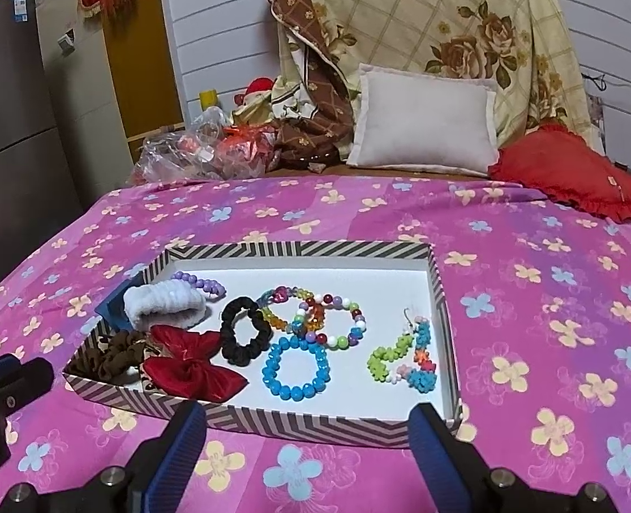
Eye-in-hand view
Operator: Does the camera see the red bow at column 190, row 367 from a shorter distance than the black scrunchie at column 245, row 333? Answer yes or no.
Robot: Yes
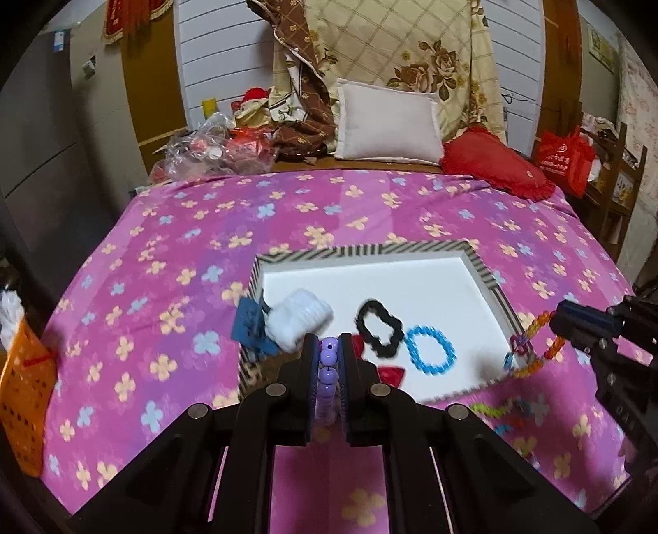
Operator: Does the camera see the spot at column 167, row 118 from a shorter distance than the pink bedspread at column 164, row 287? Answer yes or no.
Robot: No
